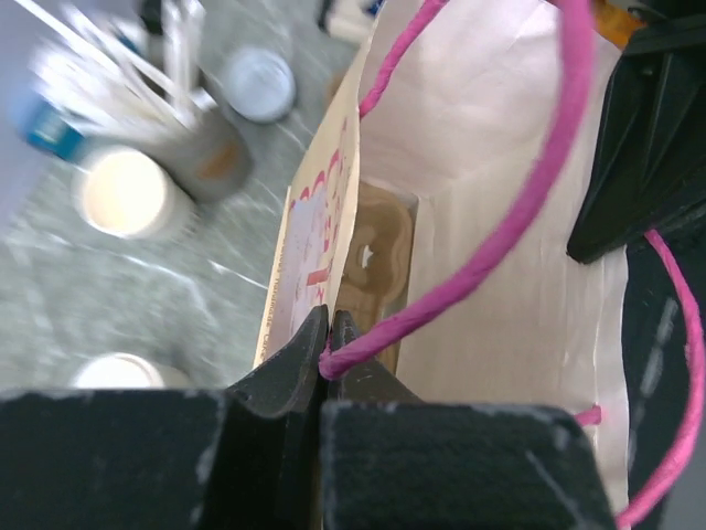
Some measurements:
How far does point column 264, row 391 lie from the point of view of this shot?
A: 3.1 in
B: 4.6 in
A
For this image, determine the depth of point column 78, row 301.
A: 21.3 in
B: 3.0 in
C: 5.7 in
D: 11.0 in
A
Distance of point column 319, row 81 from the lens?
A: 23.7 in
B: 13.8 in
A
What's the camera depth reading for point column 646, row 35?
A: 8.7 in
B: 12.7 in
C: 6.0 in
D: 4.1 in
C
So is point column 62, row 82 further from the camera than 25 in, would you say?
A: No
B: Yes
A
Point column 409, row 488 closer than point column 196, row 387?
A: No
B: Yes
B
